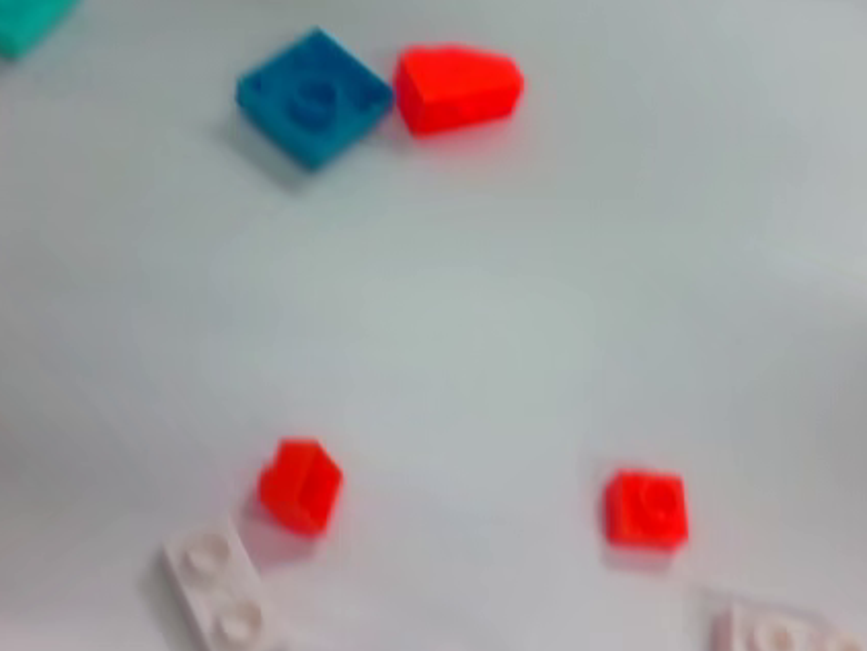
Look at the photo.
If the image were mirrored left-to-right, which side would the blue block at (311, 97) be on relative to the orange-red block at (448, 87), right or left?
Right

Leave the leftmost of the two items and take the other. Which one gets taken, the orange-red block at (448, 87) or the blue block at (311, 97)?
The orange-red block

